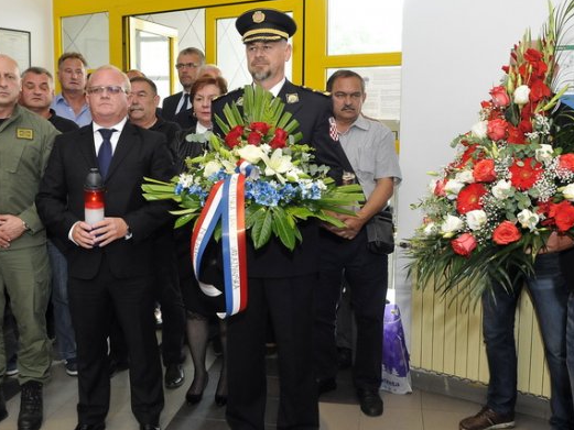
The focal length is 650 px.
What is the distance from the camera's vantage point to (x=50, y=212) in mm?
2900

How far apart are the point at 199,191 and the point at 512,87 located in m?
1.18

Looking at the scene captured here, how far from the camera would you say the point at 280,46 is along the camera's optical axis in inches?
111

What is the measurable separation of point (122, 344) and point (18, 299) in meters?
0.98

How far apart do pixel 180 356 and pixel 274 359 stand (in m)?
0.70

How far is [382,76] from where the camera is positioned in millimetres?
5542

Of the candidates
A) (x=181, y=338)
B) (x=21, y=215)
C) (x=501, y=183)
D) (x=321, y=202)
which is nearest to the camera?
(x=501, y=183)

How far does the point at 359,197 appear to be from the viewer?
254 centimetres

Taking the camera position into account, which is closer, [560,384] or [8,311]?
[560,384]

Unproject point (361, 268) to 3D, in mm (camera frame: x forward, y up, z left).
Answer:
(3485, -285, -394)

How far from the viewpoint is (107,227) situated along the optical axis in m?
2.75

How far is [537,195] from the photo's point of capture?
2.03m

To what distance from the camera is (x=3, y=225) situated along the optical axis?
9.86ft

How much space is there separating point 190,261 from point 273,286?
69 centimetres

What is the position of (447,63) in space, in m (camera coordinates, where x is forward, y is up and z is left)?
(3.50, 0.81, -0.85)

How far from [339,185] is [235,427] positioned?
1.18m

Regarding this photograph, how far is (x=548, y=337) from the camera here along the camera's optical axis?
2.96 metres

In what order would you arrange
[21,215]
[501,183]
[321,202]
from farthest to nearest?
[21,215] > [321,202] > [501,183]

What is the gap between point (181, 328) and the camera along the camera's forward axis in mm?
3941

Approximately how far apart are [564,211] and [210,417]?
2126 millimetres

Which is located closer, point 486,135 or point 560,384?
point 486,135

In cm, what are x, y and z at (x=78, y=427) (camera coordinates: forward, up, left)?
(305, -100, 98)

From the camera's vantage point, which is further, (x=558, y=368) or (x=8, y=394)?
(x=8, y=394)
